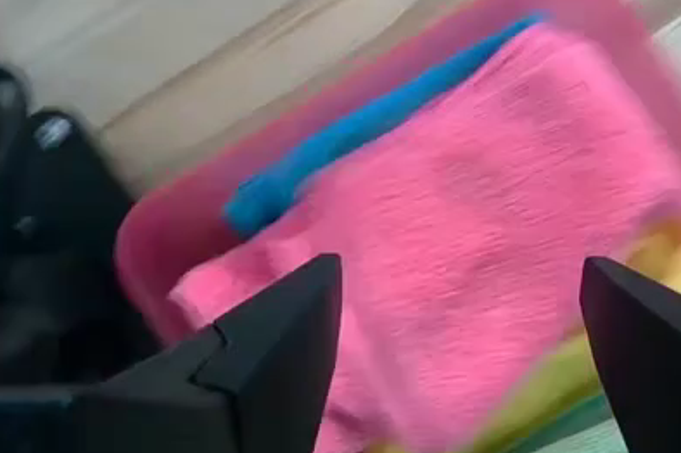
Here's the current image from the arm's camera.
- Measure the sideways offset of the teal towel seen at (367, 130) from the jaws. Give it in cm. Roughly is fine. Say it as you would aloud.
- Left three centimetres
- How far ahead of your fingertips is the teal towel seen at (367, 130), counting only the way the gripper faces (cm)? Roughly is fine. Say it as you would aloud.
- Ten centimetres
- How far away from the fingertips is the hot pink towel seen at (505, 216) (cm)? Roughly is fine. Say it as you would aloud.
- Seven centimetres
